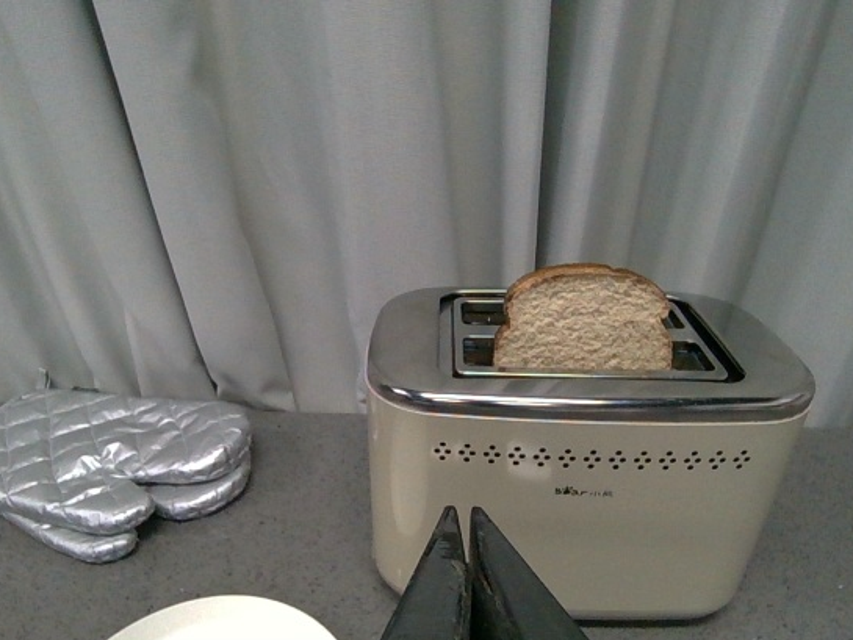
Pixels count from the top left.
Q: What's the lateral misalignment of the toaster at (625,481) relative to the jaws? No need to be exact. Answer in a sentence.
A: To line the gripper up with the toaster at (625,481), it needs to move 12 cm right.
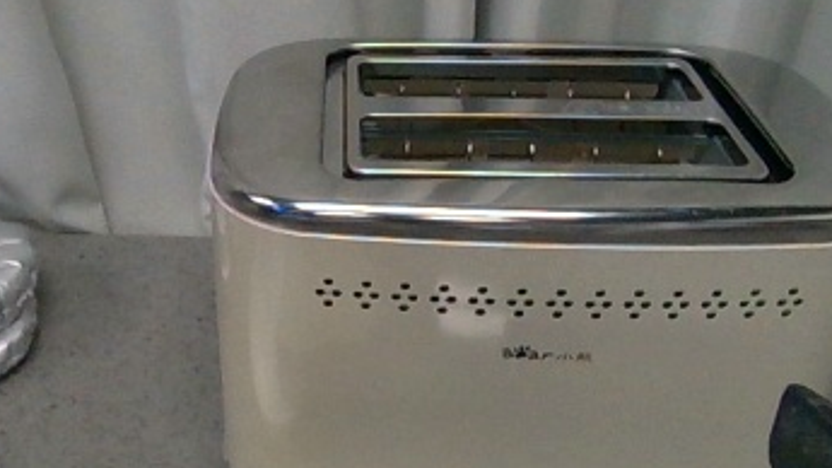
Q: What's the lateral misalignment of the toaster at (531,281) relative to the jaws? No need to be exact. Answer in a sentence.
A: To line the gripper up with the toaster at (531,281), it needs to move 8 cm right.
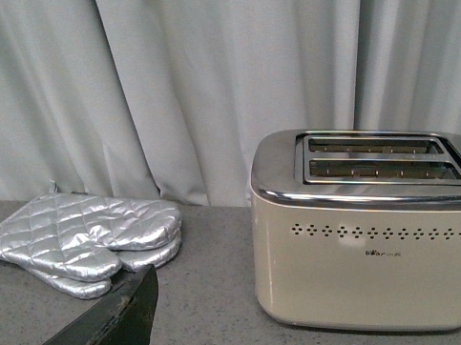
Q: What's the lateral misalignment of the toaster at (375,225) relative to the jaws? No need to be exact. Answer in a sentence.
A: To line the gripper up with the toaster at (375,225), it needs to move 8 cm right.
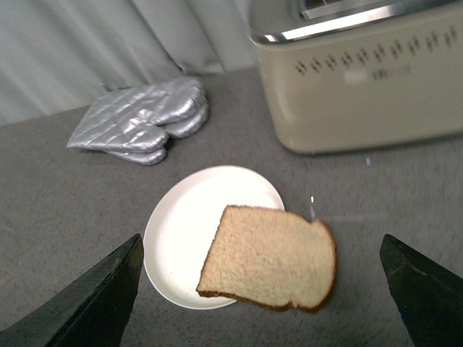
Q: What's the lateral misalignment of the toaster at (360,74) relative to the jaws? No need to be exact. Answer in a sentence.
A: To line the gripper up with the toaster at (360,74), it needs to move 11 cm right.
